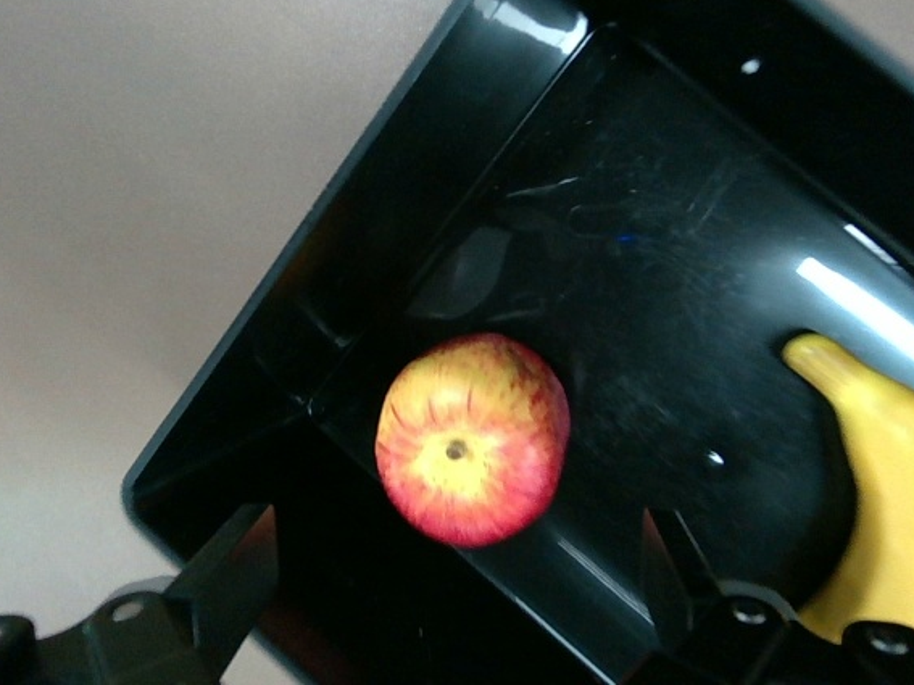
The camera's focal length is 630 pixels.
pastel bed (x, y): Pastel bed not visible
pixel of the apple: [474, 437]
